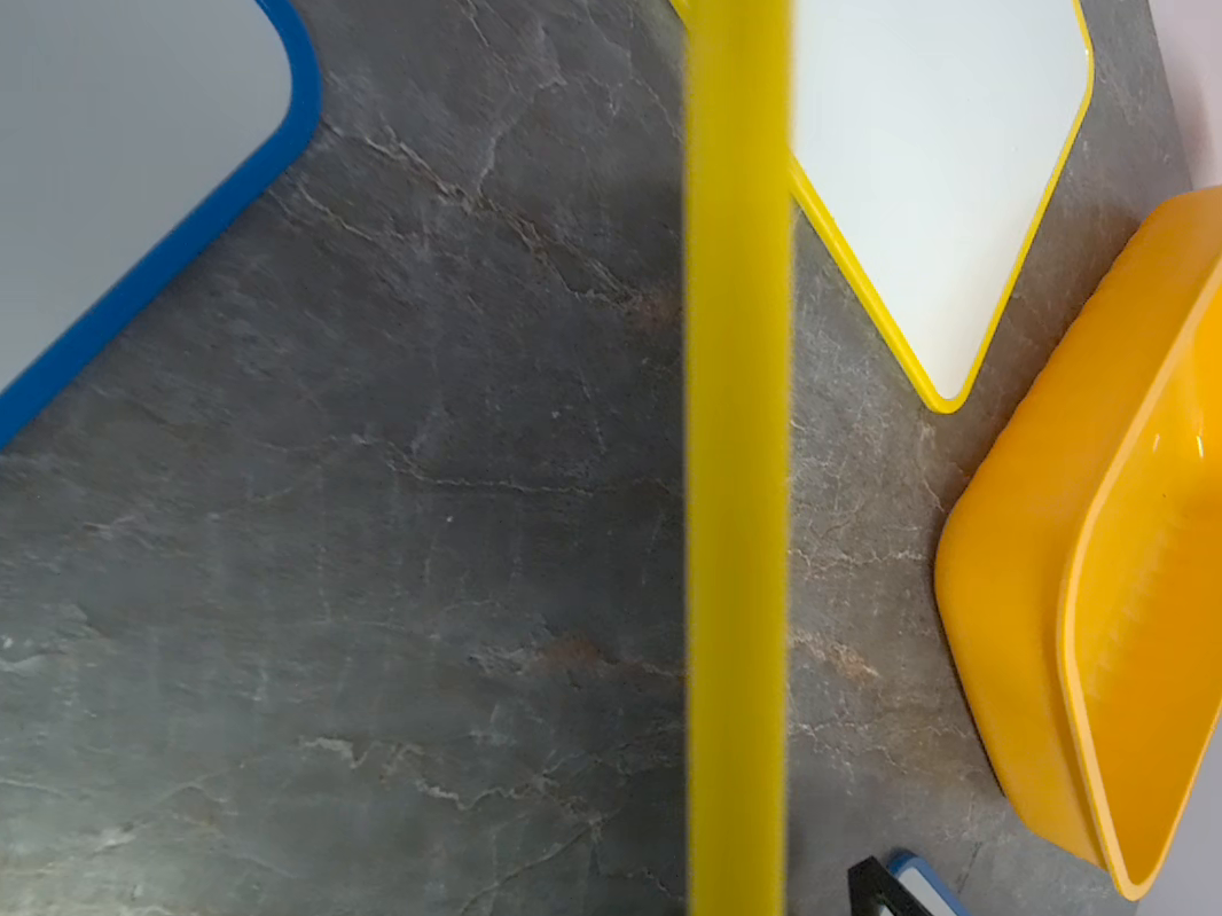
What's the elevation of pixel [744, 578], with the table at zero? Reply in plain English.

Relative to the table, the height of pixel [744, 578] is 152mm.

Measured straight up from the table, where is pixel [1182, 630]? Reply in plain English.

Pixel [1182, 630] is 39mm above the table.

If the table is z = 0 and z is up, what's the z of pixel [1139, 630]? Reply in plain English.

Pixel [1139, 630] is 16mm above the table.

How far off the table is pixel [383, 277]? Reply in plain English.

Relative to the table, the height of pixel [383, 277] is 0mm.

